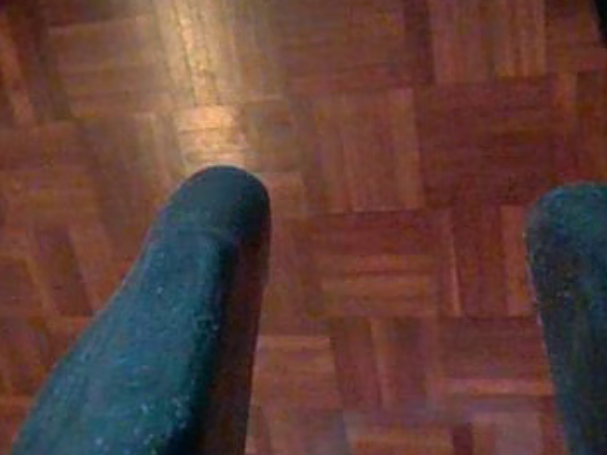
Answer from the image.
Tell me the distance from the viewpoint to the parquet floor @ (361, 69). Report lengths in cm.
67.2
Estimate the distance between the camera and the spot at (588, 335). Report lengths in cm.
7.9
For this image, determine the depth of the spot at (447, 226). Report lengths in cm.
72.2
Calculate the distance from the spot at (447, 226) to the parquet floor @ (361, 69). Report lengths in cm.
18.8
